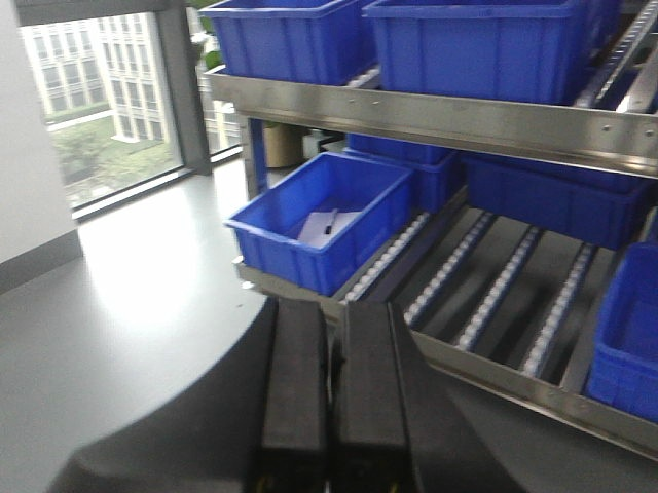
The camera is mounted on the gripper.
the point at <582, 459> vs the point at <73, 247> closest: point at <582, 459>
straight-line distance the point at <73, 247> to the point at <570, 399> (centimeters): 183
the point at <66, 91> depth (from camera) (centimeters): 223
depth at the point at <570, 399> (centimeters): 100
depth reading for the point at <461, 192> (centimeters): 163
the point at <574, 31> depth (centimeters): 81
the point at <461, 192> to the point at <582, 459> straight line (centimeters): 82
